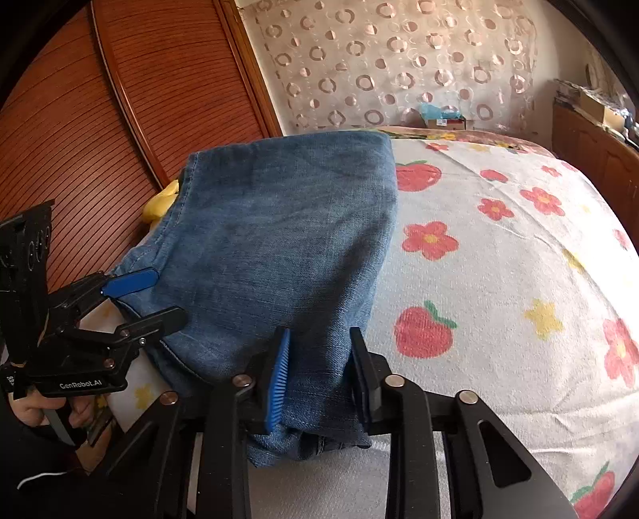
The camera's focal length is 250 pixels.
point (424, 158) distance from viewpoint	29.1 centimetres
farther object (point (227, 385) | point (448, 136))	point (448, 136)
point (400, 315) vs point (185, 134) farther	point (185, 134)
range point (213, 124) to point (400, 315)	113.3 centimetres
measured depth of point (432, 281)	16.3 centimetres
